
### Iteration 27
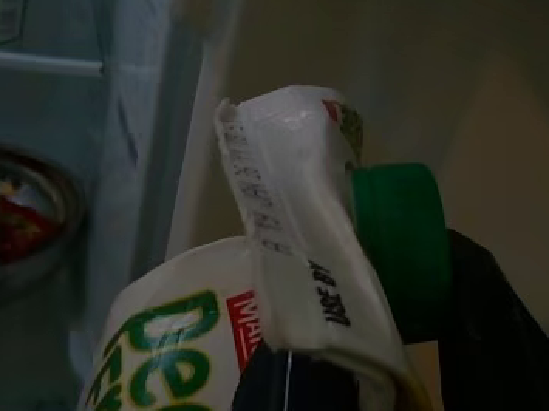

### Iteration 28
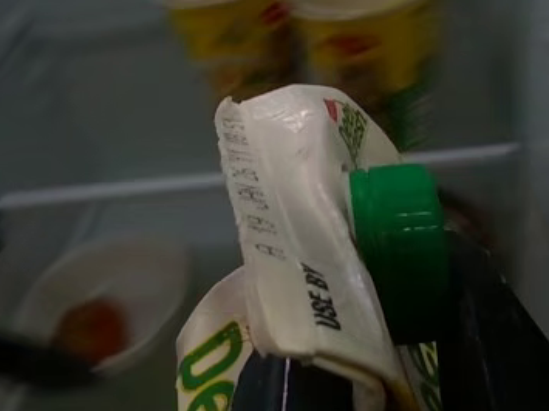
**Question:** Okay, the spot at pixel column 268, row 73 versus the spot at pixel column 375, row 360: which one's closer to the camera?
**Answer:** the spot at pixel column 375, row 360

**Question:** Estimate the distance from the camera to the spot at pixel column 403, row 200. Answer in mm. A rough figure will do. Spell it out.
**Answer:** eighty-seven millimetres

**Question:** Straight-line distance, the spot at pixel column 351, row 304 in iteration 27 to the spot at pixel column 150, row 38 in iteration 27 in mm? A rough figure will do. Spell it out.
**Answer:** two hundred forty-six millimetres

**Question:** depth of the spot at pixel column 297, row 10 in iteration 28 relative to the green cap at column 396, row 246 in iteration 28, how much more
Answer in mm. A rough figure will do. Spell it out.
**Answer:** two hundred twenty-six millimetres

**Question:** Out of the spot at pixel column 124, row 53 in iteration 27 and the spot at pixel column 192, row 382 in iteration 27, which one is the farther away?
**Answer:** the spot at pixel column 124, row 53 in iteration 27

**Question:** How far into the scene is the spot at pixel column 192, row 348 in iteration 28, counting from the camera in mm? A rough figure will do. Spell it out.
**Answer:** one hundred thirty-two millimetres

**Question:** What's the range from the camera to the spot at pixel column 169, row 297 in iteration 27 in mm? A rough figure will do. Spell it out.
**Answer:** one hundred twenty-nine millimetres

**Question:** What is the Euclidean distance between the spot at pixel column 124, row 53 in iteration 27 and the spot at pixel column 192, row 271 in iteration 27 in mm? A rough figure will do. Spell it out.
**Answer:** two hundred forty-five millimetres

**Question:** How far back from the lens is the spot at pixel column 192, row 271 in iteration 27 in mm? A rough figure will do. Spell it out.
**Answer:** one hundred thirty-one millimetres

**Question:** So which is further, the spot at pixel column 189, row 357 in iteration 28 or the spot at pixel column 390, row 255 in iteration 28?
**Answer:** the spot at pixel column 189, row 357 in iteration 28

